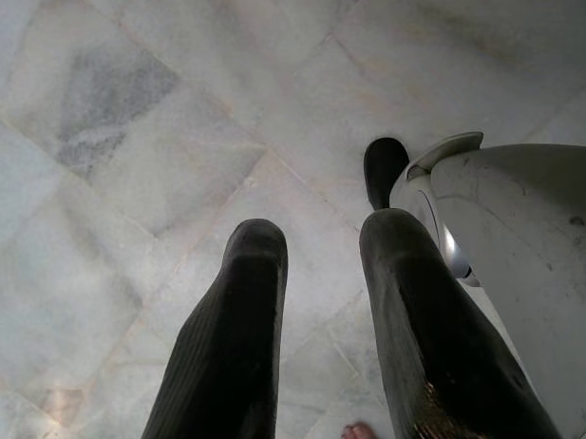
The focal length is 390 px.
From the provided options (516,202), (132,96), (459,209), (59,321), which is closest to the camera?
(516,202)

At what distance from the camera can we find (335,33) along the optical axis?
0.559 metres

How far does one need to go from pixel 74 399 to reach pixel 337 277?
1.847ft

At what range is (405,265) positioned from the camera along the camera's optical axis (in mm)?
73

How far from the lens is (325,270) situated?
63.0 centimetres

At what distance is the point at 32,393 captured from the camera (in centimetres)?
74.2

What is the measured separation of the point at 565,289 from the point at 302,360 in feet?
1.940

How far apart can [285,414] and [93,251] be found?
447 mm

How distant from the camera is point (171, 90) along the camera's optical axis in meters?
0.600

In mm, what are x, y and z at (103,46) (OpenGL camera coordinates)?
(-299, 274, -598)

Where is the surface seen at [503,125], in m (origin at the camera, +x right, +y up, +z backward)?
(0.313, 0.139, -0.559)

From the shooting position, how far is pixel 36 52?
0.612 m

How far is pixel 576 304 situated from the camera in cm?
11.3

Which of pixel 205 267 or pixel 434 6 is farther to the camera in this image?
pixel 205 267

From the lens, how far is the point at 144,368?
69.9 centimetres

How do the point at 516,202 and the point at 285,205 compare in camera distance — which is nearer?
the point at 516,202

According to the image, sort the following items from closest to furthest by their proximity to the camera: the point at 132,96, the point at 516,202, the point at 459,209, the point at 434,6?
the point at 516,202 → the point at 459,209 → the point at 434,6 → the point at 132,96

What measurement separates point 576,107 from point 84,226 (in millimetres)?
803

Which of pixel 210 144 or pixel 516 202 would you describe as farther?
pixel 210 144

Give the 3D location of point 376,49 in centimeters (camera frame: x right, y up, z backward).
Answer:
(12.3, 25.0, -55.7)

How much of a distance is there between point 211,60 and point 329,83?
0.606ft

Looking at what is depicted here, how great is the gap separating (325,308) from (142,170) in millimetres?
380

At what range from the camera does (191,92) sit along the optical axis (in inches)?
23.51
